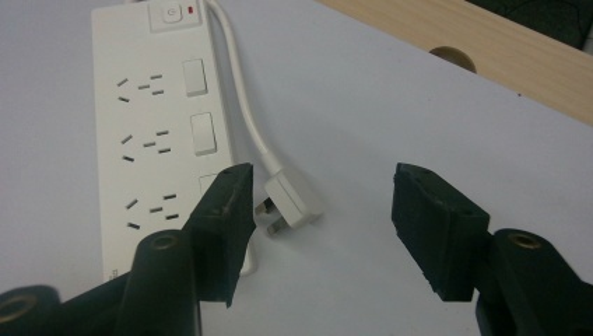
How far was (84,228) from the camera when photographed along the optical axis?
206 mm

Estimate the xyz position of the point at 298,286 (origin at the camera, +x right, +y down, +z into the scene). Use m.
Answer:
(0.002, 0.077, 0.198)

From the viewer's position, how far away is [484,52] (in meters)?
0.274

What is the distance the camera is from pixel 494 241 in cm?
6.7

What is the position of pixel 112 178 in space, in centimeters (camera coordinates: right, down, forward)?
(-11.6, 0.7, 19.2)

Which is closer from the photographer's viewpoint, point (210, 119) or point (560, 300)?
point (560, 300)

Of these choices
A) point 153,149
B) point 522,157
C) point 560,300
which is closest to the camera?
point 560,300

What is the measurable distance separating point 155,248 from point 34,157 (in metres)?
0.223

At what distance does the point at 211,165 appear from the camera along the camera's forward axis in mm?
195

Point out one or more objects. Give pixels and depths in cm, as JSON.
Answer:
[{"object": "white three-pin plug", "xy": [291, 205], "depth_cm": 18.0}]

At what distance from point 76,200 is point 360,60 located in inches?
9.31

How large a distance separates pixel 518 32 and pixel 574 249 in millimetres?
195

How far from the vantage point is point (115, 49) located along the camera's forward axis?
0.220 meters

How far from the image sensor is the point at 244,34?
25.3 cm

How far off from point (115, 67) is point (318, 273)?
0.662ft

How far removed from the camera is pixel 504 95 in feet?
0.779

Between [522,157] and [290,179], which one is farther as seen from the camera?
[522,157]

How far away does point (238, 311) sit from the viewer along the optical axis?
193 mm
